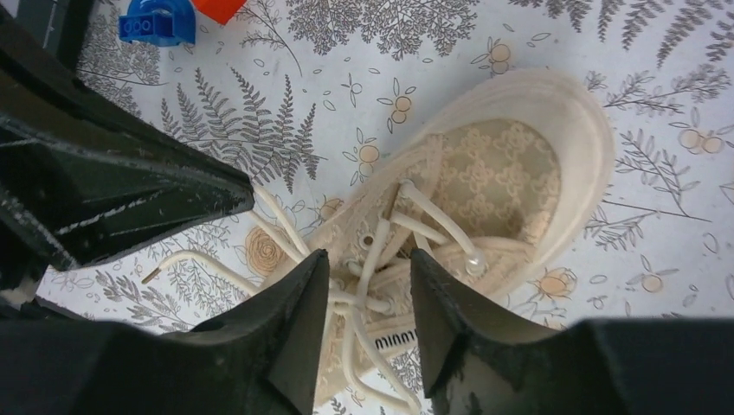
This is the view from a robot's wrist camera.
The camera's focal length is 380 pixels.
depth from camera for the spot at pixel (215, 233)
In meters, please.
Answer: 0.275 m
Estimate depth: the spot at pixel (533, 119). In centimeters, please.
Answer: 16.1 cm
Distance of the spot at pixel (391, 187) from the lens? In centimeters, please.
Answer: 17.9 cm
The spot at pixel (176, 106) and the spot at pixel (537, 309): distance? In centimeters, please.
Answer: 28.1 cm
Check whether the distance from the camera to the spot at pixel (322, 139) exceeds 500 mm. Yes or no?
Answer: no
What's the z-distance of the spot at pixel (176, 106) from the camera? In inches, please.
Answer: 10.8 in
